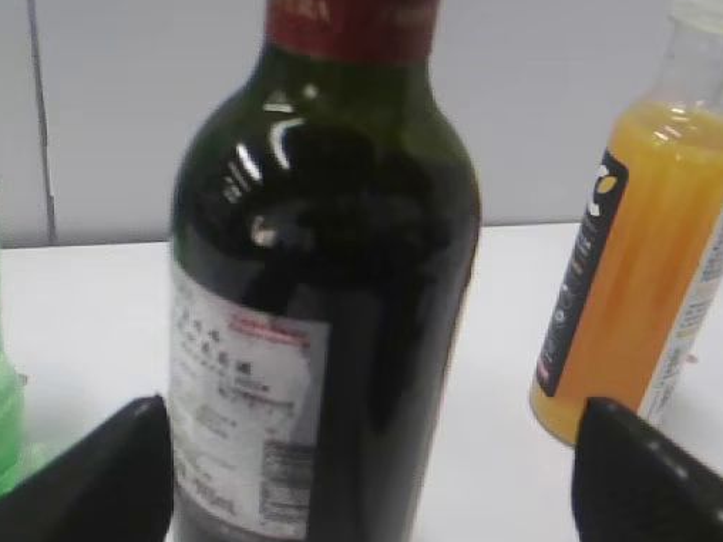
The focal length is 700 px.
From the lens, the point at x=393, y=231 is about 4 inches away.
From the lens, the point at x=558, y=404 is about 10 inches away.
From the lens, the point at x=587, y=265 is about 9 inches away.
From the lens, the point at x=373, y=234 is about 4 inches away.
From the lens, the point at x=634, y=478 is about 4 inches away.
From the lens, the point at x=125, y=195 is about 14 inches away.
